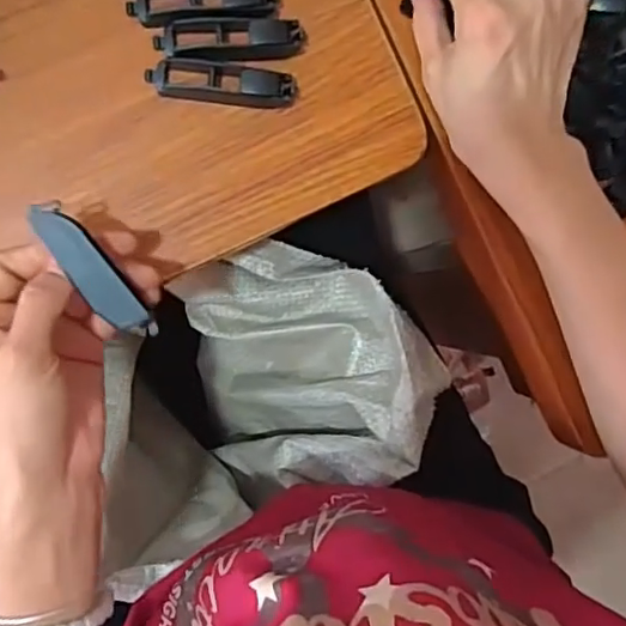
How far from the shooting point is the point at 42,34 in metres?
0.350

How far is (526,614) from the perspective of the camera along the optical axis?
11.96 inches

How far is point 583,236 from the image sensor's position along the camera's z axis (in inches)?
13.38

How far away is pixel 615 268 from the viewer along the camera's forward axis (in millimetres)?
341

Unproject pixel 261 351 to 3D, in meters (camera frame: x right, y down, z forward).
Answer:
(-0.042, 0.031, 0.551)

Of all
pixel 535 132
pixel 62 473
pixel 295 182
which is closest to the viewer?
pixel 62 473

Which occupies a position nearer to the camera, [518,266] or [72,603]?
[72,603]

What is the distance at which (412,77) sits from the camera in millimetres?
382

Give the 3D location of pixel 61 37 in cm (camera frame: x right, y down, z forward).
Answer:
(-13.1, -14.4, 35.2)

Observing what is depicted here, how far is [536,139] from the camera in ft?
1.101

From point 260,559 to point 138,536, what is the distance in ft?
0.636

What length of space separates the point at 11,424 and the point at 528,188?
26.3 centimetres

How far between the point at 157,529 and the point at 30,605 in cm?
20.8

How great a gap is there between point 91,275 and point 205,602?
0.173 m

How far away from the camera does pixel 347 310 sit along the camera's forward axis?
50.9cm

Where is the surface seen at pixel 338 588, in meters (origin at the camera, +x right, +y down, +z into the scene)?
(0.011, 0.117, 0.294)

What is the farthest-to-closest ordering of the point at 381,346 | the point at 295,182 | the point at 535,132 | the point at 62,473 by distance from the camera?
the point at 381,346, the point at 295,182, the point at 535,132, the point at 62,473

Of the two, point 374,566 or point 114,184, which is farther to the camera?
point 114,184

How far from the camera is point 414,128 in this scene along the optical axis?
15.02 inches

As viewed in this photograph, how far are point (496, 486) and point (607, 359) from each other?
23.0 centimetres

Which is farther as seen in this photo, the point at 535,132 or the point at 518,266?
the point at 518,266

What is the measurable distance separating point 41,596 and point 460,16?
12.85 inches

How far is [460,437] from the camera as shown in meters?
0.563
